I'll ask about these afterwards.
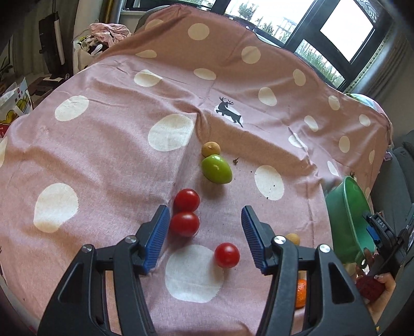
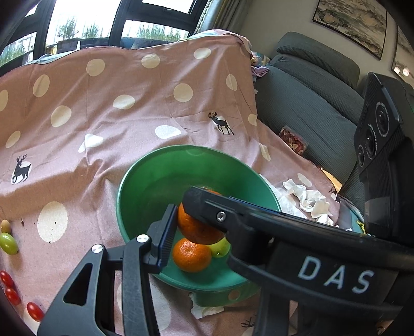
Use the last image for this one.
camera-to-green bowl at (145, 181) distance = 0.214 m
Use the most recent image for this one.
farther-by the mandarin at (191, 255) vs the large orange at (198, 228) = 0.057 m
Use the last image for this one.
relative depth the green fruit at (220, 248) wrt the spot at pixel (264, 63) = -0.616 m
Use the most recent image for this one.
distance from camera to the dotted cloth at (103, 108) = 0.352 m
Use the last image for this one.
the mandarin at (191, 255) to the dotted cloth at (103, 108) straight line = 0.426 m
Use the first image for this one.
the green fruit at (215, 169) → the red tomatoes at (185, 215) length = 0.073 m
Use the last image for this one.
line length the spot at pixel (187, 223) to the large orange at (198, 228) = 0.008 m
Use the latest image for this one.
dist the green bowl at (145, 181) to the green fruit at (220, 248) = 0.138 m
